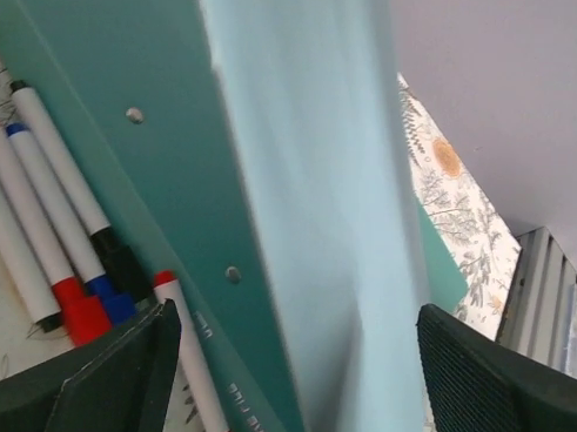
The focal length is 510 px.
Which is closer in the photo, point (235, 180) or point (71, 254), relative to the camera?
point (71, 254)

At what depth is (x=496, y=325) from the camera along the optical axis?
0.406 metres

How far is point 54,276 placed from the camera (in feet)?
0.627

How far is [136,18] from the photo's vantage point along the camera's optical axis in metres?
0.272

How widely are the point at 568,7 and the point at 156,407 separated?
0.497 metres

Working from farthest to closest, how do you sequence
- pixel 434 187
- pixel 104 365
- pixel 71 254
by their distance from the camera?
pixel 434 187, pixel 71 254, pixel 104 365

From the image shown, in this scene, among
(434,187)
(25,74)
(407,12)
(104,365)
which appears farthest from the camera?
(407,12)

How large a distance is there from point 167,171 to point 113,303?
0.069 m

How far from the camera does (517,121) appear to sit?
20.65 inches

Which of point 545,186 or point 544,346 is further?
point 545,186

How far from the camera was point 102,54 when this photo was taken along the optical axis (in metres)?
0.242

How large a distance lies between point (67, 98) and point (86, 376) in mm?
165

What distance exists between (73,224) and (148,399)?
0.109 metres

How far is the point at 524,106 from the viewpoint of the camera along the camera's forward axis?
1.685 ft

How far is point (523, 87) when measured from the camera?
0.506 metres

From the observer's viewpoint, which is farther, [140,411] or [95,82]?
[95,82]

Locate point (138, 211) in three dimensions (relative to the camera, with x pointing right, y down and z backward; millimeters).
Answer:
(-64, -1, -219)

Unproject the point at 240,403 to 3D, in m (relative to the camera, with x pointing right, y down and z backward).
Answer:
(-0.021, 0.082, -0.216)

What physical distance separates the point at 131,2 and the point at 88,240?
0.453ft

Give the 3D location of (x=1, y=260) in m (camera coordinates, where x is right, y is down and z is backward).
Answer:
(-0.107, 0.017, -0.190)

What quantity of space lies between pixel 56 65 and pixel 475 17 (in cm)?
41.2

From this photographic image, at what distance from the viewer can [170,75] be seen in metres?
0.271

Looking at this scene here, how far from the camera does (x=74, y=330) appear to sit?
187mm
